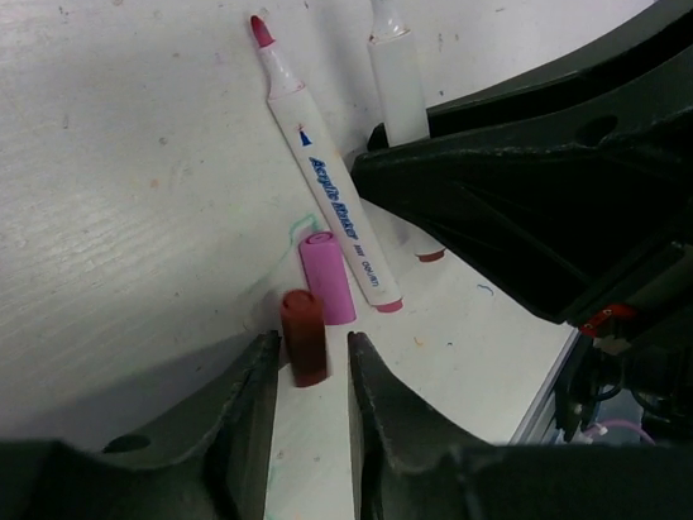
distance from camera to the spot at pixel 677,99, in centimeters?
About 9.2 centimeters
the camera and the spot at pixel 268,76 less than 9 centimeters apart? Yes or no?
No
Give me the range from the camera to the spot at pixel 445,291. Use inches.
About 9.4 inches
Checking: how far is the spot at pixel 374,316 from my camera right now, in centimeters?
About 19.4 centimeters
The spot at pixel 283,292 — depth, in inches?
About 6.1 inches
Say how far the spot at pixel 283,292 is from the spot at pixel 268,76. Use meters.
About 0.064 meters
